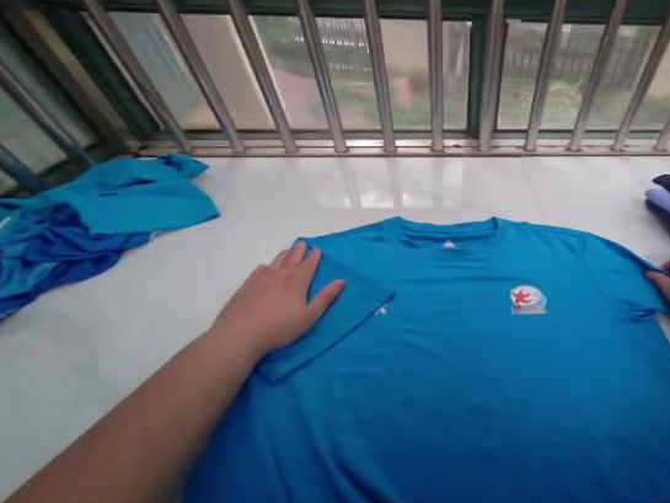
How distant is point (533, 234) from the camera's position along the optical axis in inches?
21.83

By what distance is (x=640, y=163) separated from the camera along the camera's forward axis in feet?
2.08

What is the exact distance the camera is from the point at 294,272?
1.912 feet

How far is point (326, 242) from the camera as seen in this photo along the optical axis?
629 millimetres

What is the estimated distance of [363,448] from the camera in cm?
42.1

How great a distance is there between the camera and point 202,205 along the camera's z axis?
0.74 meters

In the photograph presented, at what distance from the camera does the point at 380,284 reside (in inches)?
21.79

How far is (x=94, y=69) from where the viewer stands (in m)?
0.82

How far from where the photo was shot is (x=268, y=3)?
58.4cm
